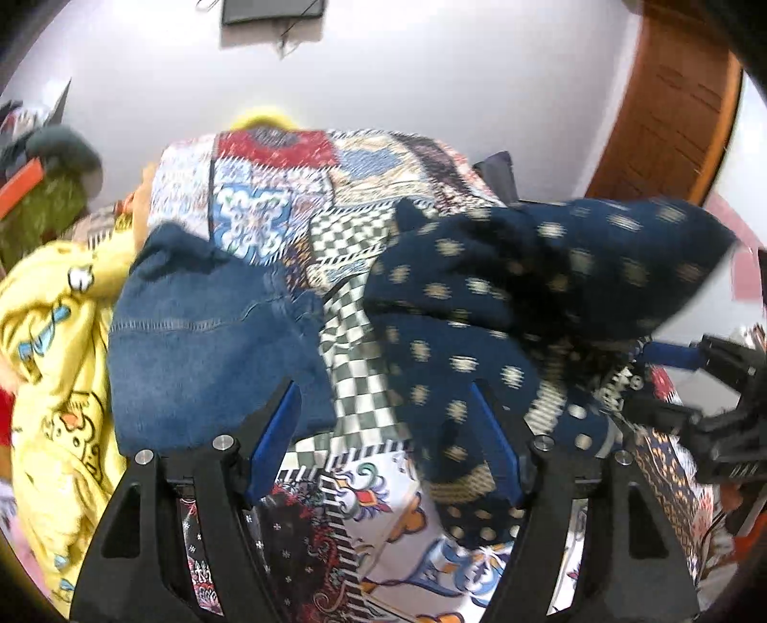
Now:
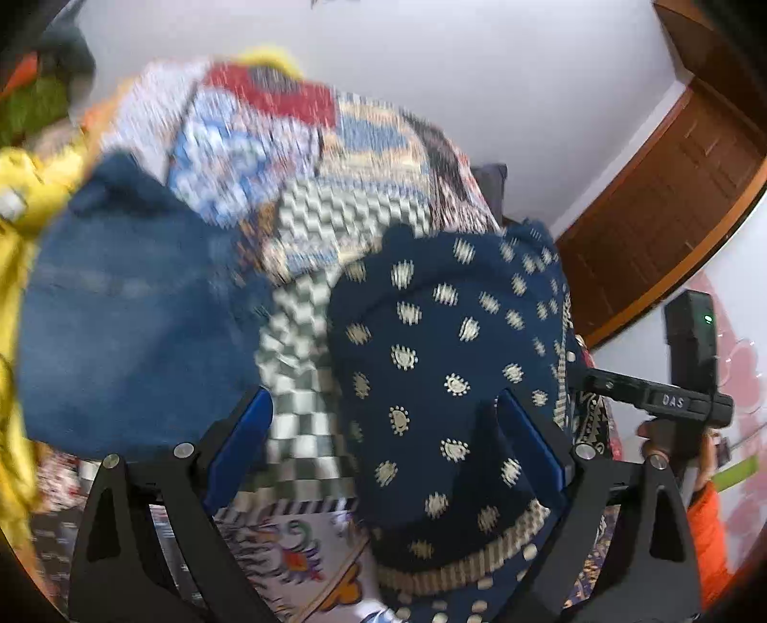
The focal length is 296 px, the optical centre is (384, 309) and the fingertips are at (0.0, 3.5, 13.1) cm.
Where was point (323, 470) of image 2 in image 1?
[381, 419]
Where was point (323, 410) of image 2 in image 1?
[375, 373]
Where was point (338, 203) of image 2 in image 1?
[358, 224]
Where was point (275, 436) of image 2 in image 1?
[339, 397]
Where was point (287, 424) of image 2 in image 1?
[348, 387]
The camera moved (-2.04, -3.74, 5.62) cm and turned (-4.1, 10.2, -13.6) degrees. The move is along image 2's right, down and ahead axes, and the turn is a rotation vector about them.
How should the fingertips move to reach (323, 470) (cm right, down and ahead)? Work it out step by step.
In image 1: (381, 419)
Lens distortion: too large to triangulate
Depth by eye ≈ 15.8 cm
Right of the camera ≈ -3.7 cm
Down from the camera ≈ 9.8 cm
Offset = (right, down, depth) − fingertips = (-3.7, 9.8, 15.8) − (0.0, 3.5, 13.1) = (-3.7, 6.3, 2.7) cm
Between the fingers? no
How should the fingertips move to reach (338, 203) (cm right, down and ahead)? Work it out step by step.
In image 1: (358, 224)
Lens distortion: too large to triangulate
Depth by eye ≈ 31.8 cm
Right of the camera ≈ -5.2 cm
Down from the camera ≈ -12.0 cm
Offset = (right, down, depth) − fingertips = (-5.2, -12.0, 31.8) − (0.0, 3.5, 13.1) = (-5.2, -15.5, 18.7) cm
Between the fingers? no
